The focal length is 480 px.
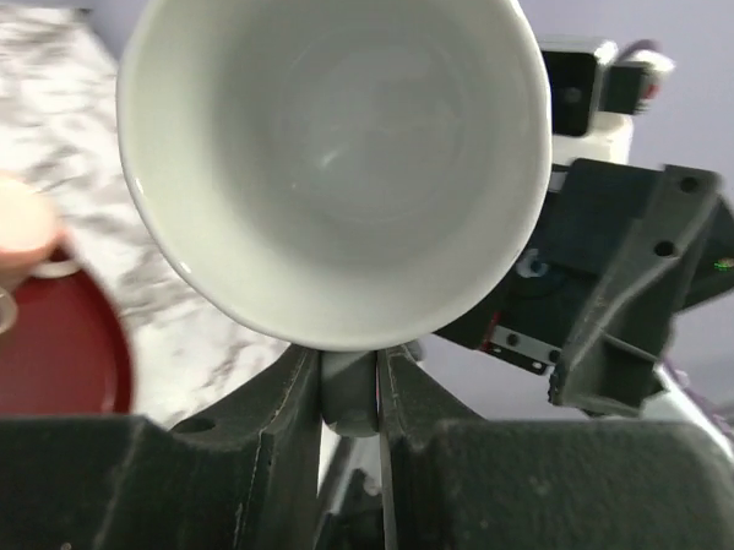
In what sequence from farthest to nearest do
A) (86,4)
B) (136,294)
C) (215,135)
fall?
(86,4) > (136,294) > (215,135)

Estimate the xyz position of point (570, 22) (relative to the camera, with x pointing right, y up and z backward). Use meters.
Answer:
(0.247, 0.306, -0.573)

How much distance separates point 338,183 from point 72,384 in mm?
395

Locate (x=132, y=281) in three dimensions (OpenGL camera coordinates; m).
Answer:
(-0.260, -0.007, -0.534)

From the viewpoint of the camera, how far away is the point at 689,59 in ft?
1.821

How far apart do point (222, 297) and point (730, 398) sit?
2.860 feet

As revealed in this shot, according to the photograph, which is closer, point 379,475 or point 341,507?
point 341,507

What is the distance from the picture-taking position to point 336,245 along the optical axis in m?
0.154

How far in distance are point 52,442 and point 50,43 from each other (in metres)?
0.727

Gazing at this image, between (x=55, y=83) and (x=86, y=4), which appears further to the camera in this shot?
(x=86, y=4)

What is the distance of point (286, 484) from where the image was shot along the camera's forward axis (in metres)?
0.078

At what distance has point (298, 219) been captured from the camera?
0.154m

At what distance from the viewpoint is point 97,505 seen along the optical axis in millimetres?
32

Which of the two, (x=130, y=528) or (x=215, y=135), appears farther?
(x=215, y=135)

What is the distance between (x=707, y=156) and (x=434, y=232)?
0.620m

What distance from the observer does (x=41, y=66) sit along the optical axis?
1.837 ft

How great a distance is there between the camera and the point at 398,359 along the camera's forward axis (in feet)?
0.359

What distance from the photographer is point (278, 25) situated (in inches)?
5.00

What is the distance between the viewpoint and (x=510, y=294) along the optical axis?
0.747 ft

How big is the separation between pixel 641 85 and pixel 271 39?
175 mm

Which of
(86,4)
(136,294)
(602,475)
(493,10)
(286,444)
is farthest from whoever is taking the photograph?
(86,4)

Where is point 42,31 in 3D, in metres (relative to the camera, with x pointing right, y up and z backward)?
(-0.398, 0.299, -0.585)

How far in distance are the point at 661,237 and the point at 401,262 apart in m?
0.107
